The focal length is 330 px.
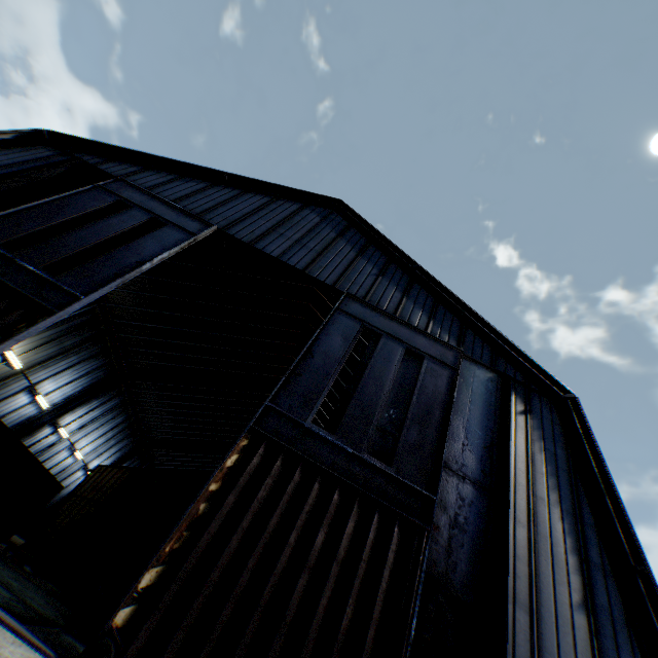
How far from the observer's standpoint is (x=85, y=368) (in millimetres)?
23141

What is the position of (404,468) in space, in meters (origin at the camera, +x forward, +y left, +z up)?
(7.96, -1.83, -3.37)

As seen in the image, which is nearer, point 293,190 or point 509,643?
point 509,643

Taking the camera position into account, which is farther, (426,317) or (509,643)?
(426,317)

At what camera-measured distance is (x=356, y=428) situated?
8.36 meters

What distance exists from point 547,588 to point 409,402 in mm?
4851

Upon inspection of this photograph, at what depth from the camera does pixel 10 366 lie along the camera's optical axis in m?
18.8

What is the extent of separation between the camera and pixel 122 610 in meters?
5.14

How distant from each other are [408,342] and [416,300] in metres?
2.76

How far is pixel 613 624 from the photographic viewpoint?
6.98 meters

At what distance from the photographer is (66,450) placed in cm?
2659

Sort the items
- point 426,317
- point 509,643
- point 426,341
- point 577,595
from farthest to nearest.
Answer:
point 426,317
point 426,341
point 577,595
point 509,643

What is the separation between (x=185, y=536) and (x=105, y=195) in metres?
12.1

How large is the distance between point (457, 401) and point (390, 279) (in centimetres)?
579

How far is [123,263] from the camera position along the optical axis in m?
10.1

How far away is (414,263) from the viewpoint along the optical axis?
14453 mm

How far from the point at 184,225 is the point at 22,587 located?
11.1 meters

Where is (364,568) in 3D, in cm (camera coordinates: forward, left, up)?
(638, -69, -463)

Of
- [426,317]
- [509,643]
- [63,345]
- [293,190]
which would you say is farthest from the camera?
[63,345]

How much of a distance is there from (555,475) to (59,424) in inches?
1179

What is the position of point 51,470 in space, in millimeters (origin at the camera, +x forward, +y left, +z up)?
(26641, 22436, -11447)

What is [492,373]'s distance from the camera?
1134cm
